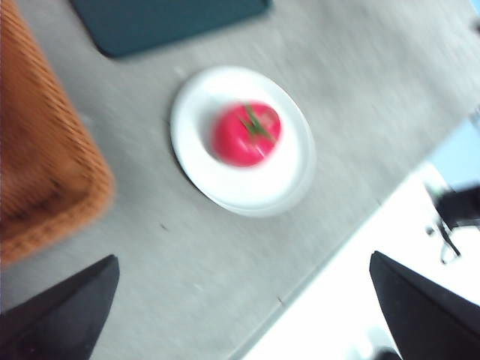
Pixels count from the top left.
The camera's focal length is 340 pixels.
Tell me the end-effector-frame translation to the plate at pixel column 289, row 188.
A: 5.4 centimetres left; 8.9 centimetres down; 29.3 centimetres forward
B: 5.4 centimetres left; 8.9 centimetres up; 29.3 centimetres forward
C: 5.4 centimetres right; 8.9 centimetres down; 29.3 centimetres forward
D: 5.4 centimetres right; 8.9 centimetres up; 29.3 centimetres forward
C
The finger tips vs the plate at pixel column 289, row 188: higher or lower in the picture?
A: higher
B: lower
B
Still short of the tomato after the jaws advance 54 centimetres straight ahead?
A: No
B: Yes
A
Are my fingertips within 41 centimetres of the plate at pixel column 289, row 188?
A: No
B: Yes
B
